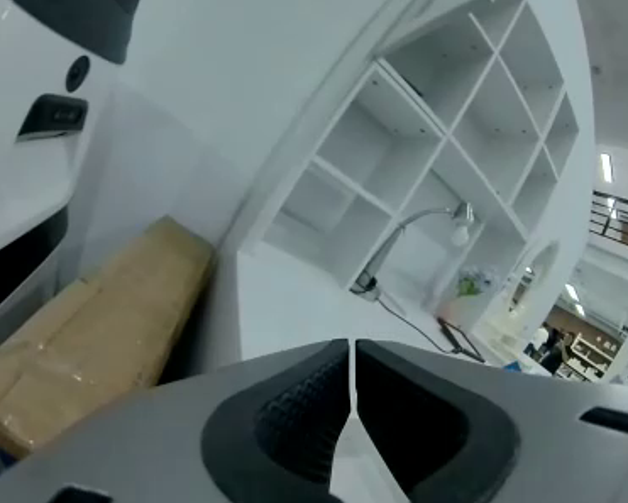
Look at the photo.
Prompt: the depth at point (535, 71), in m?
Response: 0.652

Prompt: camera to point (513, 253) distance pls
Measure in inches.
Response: 35.7

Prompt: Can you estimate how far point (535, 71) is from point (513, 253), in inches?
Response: 31.3

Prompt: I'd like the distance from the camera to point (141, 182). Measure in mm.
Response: 638

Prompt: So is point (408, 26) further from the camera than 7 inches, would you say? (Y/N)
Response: Y

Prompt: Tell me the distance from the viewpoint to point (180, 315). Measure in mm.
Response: 404

